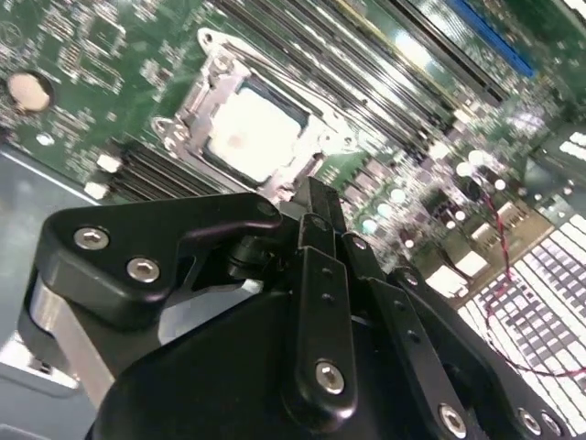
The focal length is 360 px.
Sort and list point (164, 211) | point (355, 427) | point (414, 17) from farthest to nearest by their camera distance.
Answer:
point (414, 17) → point (164, 211) → point (355, 427)

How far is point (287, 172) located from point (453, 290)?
131mm

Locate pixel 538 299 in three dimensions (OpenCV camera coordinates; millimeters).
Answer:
(131, 43, 189)

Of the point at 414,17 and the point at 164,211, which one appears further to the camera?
the point at 414,17

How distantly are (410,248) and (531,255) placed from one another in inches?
2.84

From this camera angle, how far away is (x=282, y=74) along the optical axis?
19.6 cm

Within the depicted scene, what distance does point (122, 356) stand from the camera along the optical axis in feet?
0.21

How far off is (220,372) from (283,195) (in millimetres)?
170

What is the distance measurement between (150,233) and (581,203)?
0.22 m

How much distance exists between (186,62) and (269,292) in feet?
0.51

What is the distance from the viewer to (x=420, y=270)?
24.2 cm

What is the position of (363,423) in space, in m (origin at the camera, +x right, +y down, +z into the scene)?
(0.013, 0.037, 0.065)

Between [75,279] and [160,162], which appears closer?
[75,279]

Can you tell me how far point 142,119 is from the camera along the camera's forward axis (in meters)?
0.21

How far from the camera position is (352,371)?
6.6 cm

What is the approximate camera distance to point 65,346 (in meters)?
0.07

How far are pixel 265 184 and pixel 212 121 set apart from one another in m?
0.05

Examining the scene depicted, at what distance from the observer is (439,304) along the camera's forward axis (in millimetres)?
109

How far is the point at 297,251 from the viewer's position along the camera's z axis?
3.99 inches

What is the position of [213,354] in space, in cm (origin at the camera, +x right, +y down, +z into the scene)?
(-1.4, 2.5, 6.5)

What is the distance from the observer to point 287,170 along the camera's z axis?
0.22 metres

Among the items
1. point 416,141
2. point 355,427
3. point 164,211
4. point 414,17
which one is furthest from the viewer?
point 416,141

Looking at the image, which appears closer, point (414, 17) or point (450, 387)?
point (450, 387)
